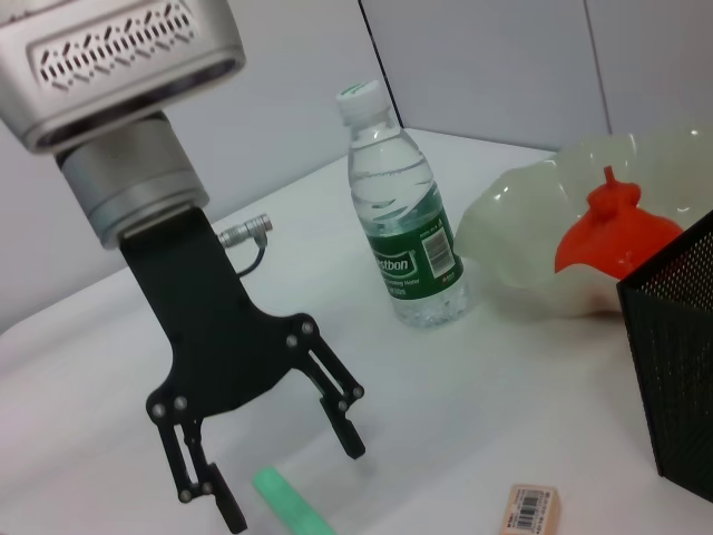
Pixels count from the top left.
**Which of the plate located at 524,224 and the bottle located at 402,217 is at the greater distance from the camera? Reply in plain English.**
Between the plate located at 524,224 and the bottle located at 402,217, the more distant from the lens is the plate.

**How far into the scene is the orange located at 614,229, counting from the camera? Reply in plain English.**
From where the picture was taken, the orange located at 614,229 is about 16.2 inches away.

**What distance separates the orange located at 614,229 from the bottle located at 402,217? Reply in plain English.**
The Euclidean distance from the orange located at 614,229 to the bottle located at 402,217 measures 5.2 inches.

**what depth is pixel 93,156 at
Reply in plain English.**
From the viewpoint of this photo, pixel 93,156 is 10.7 inches away.

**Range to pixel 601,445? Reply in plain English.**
Along the camera's viewing axis, pixel 601,445 is 13.7 inches out.

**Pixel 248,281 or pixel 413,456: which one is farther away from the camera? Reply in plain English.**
Of the two, pixel 248,281 and pixel 413,456, the farther is pixel 248,281.

